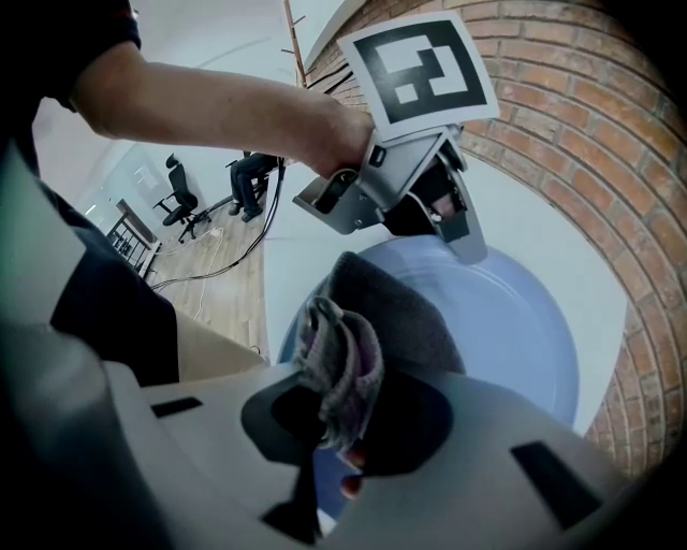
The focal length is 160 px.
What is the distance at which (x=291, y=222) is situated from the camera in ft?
0.857

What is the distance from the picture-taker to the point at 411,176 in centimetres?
7.9

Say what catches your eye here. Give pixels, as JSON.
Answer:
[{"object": "bunched grey cloth", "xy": [376, 318]}]

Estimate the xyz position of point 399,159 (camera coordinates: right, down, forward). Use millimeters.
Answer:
(28, -63, 75)

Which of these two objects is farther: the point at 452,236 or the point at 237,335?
the point at 237,335

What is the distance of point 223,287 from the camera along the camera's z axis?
1410 millimetres

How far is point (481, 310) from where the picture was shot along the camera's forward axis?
0.138m

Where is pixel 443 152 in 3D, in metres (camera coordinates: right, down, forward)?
(0.054, -0.070, 0.071)

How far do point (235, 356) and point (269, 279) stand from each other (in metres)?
0.271

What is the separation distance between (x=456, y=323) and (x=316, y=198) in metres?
0.179

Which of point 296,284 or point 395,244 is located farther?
point 296,284

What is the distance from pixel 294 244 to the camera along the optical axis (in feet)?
0.757

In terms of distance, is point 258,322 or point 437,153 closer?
point 437,153

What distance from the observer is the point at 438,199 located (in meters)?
0.100

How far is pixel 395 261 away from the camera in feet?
0.528

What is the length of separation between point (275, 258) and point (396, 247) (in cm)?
16.7

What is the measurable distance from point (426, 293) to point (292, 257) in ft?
0.574

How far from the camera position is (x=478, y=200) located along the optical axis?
0.240 m
